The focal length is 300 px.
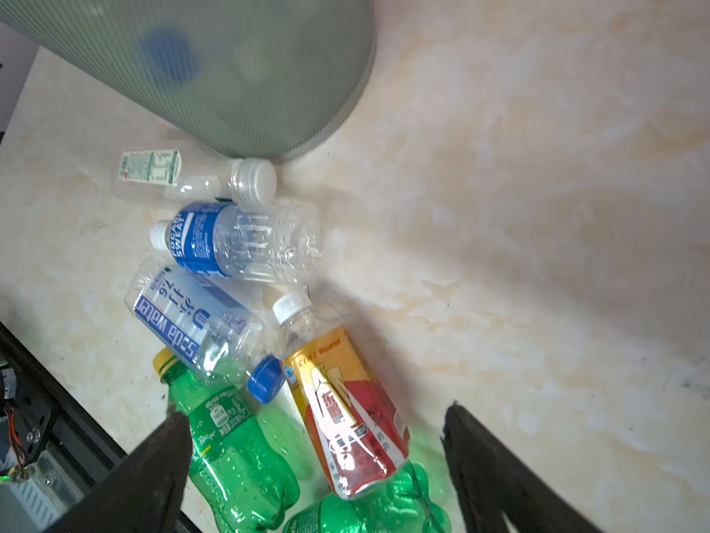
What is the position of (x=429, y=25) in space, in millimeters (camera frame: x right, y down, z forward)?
(65, -202, 270)

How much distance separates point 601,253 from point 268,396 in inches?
10.12

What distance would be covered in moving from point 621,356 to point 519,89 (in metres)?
0.192

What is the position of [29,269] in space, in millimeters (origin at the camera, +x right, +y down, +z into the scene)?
(-449, 5, 358)

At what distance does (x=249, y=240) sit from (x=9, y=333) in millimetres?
435

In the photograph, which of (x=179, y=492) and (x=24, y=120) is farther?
(x=24, y=120)

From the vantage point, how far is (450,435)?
0.326 ft

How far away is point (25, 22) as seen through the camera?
0.114m

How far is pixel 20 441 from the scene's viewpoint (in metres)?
0.308

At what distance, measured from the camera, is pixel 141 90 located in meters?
0.166

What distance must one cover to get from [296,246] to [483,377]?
164mm

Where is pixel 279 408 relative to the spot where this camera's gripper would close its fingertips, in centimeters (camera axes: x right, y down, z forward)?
(-5.6, 7.3, 17.2)

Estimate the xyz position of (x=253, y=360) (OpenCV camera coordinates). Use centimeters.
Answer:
(-8.5, 7.2, 23.9)

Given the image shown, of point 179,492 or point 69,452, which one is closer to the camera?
point 179,492

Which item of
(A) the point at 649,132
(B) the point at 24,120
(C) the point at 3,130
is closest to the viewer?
(A) the point at 649,132

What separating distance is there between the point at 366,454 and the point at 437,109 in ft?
0.825

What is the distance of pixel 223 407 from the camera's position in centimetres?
23.2

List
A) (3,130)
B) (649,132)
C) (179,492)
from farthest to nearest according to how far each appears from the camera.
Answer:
(3,130)
(649,132)
(179,492)

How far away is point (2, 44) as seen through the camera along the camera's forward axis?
402 mm

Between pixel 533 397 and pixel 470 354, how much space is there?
4.5cm

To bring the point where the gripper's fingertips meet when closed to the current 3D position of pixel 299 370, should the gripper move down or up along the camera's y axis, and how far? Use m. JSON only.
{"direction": "down", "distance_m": 0.021}

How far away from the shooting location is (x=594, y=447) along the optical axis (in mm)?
221

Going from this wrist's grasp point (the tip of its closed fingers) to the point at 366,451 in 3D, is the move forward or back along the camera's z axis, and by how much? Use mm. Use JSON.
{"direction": "forward", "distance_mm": 98}

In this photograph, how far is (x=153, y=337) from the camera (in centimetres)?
30.4

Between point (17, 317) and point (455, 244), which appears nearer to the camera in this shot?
point (455, 244)

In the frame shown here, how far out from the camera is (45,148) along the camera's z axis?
1.230ft

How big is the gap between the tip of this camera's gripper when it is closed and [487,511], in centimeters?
5.0
